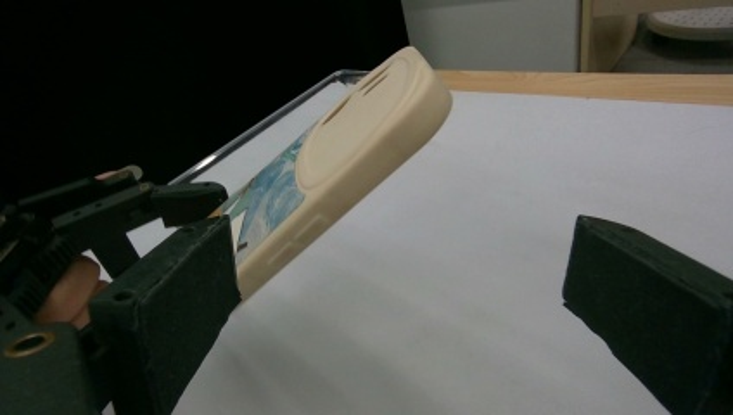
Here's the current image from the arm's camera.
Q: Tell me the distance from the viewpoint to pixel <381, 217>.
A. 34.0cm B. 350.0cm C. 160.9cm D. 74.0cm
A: A. 34.0cm
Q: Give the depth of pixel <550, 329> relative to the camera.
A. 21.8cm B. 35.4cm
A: A. 21.8cm
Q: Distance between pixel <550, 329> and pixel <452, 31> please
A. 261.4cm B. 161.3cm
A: B. 161.3cm
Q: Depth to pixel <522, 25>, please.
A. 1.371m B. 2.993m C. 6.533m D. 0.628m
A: A. 1.371m
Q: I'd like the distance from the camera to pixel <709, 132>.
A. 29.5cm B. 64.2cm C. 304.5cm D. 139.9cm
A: A. 29.5cm
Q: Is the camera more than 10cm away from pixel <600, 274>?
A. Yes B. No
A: B. No
